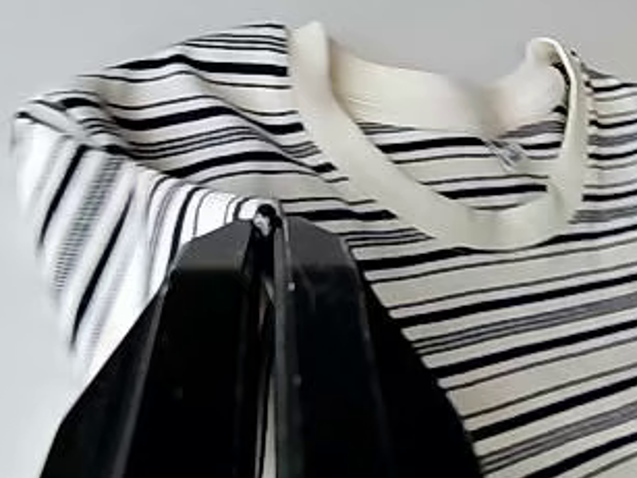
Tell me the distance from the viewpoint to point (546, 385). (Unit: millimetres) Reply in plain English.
Looking through the camera, point (546, 385) is about 211 mm away.

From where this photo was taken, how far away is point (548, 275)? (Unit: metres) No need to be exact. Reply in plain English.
Along the camera's viewing axis, point (548, 275) is 0.24 m out.

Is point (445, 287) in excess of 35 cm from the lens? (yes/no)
No

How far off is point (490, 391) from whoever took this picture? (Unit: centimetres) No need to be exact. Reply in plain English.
The camera is separated from point (490, 391) by 20 cm.

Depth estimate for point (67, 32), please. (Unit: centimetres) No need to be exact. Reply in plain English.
Along the camera's viewing axis, point (67, 32) is 19 cm out.

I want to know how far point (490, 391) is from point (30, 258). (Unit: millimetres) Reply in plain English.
Between point (490, 391) and point (30, 258), the distance is 140 mm.

